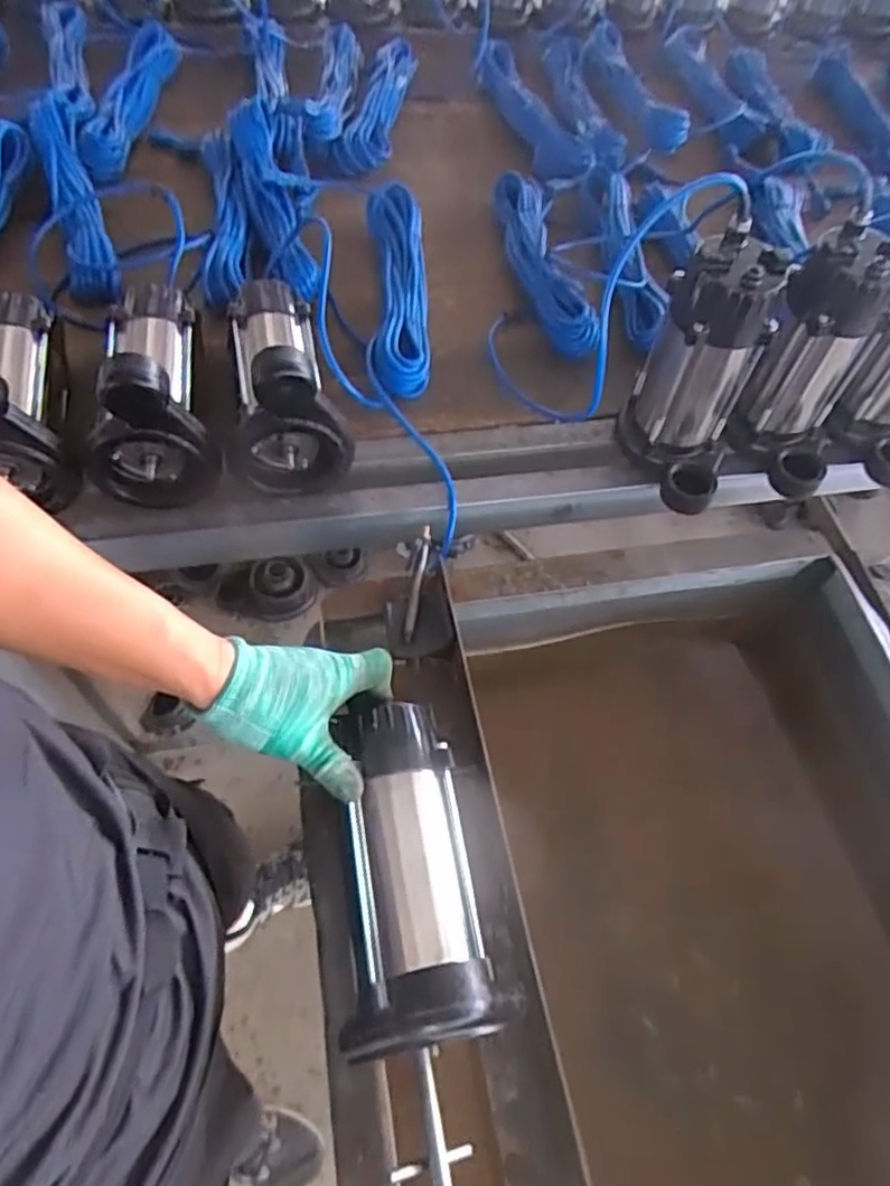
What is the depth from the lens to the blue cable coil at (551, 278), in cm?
97.0
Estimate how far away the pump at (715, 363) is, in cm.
72.6
